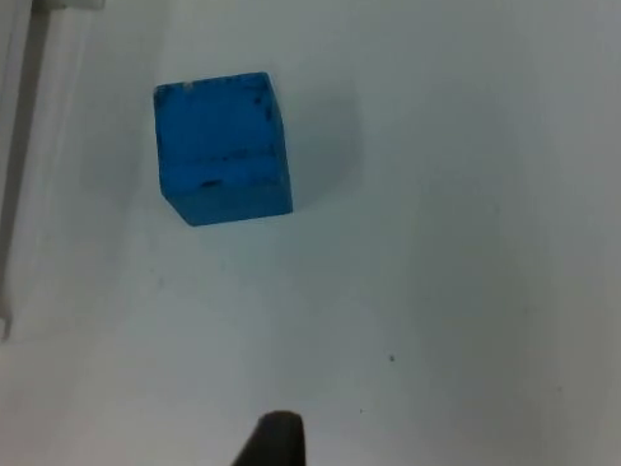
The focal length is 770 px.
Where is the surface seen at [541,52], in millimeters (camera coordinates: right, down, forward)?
(113, -88, 382)

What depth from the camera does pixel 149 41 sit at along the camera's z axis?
398 mm

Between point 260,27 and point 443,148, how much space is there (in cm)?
11.2

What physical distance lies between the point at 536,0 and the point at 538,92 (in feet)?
0.165

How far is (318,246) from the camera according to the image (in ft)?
1.186

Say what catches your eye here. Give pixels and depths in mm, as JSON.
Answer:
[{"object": "block", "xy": [222, 147], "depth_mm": 321}]

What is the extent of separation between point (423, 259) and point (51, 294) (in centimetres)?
17.2

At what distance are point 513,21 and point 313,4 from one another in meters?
0.100

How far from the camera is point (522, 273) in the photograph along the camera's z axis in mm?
351

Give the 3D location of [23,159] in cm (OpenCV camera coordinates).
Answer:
(-13.8, -3.5, 38.4)

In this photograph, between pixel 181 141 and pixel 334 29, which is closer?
pixel 181 141

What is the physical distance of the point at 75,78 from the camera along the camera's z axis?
395 millimetres

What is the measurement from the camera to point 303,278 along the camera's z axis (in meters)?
0.358

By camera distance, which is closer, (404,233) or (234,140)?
(234,140)

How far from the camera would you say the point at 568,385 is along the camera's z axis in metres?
0.335

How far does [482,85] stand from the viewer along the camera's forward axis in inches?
14.93

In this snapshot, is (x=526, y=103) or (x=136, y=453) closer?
(x=136, y=453)

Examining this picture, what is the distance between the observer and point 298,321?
0.352 m
